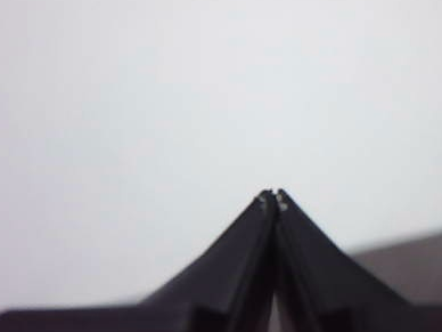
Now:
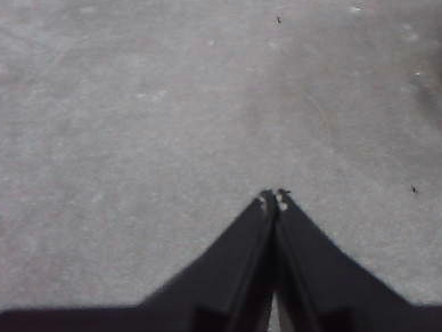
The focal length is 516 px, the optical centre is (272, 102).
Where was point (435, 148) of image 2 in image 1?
out of view
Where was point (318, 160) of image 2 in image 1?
out of view
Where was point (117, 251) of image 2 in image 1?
out of view
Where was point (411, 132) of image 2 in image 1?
out of view
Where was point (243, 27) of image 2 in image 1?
out of view
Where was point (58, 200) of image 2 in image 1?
out of view
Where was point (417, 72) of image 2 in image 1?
out of view
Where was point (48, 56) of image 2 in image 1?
out of view
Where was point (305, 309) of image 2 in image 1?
on the gripper
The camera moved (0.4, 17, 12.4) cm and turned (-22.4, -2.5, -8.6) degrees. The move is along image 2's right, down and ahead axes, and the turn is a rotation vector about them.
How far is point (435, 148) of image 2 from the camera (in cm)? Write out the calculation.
In image 1: out of view, so can't triangulate
Estimated depth ≈ 33.1 cm
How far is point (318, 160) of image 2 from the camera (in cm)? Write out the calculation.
In image 1: out of view, so can't triangulate
Estimated depth ≈ 33.1 cm
